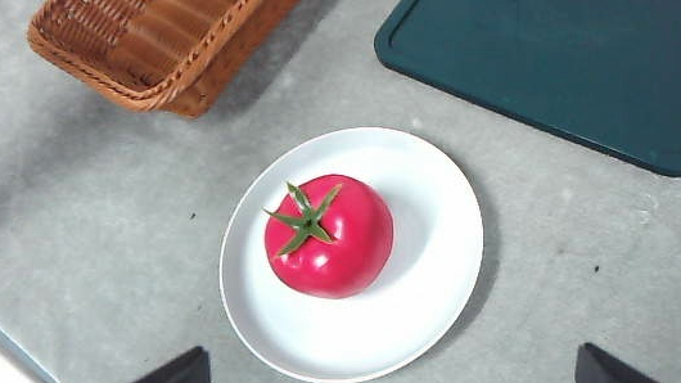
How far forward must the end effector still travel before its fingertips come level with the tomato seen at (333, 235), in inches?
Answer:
Around 8.5 in to go.
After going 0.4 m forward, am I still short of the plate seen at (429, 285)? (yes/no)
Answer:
No.
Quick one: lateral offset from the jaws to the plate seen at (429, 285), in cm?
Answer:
Should be 2.4 cm to the right.
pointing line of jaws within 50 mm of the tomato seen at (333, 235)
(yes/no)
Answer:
No.
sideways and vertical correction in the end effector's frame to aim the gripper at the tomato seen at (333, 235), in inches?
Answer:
You'd move 1.4 in to the left and 2.3 in down.
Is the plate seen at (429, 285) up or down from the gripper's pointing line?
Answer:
In the gripper's frame, pointing straight at the plate seen at (429, 285) requires the gripper to move down.
